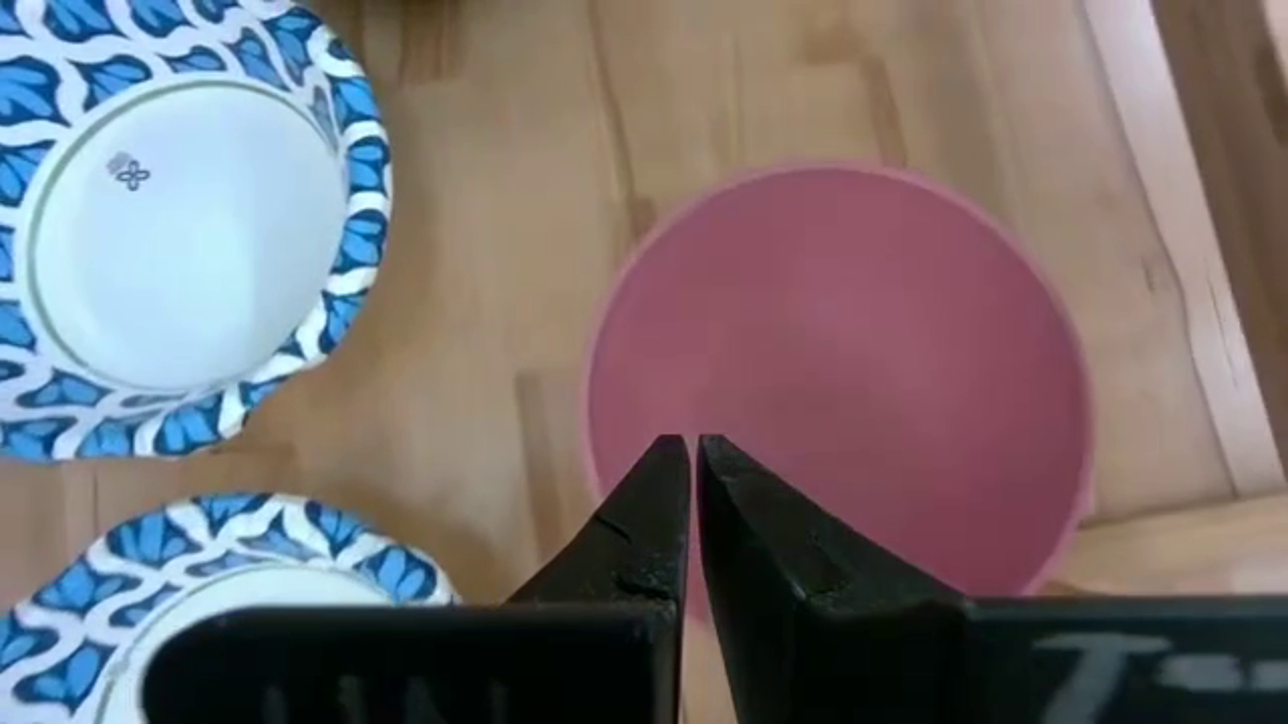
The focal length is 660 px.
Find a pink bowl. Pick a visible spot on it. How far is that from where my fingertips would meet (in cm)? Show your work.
Where the fingertips would meet: pixel (706, 475), depth ≈ 10.9 cm
Pink bowl: pixel (846, 383), depth ≈ 25.1 cm
Forward = object depth - fingertip depth = 25.1 - 10.9 = 14.2 cm
Right of the fingertips ≈ 6.7 cm
Down from the fingertips ≈ -1.1 cm
Distance = √(forward² + right² + down²) = √(14.2² + 6.7² + (-1.1)²) = 15.7 cm
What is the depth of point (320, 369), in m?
0.260
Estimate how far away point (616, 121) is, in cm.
27.7
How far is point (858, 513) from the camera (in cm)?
24.7
